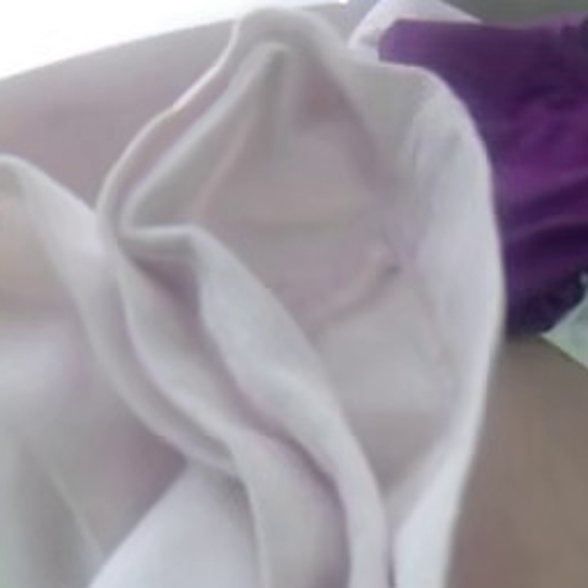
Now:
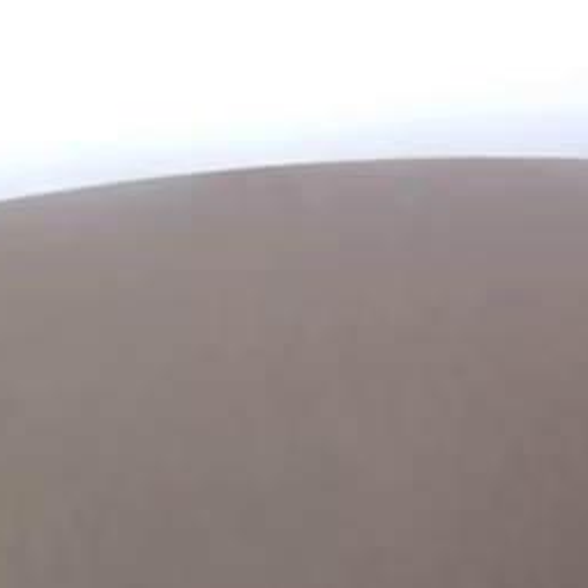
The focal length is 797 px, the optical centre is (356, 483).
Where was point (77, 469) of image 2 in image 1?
out of view
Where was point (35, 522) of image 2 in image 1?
out of view
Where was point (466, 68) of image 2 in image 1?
out of view
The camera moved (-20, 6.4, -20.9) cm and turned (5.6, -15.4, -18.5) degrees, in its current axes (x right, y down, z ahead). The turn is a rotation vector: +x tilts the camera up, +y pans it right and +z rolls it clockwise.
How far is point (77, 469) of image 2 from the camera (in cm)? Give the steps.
Match in image 1: out of view, so can't triangulate
Estimated depth ≈ 33.8 cm
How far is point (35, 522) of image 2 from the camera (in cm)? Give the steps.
Match in image 1: out of view, so can't triangulate
Estimated depth ≈ 32.1 cm
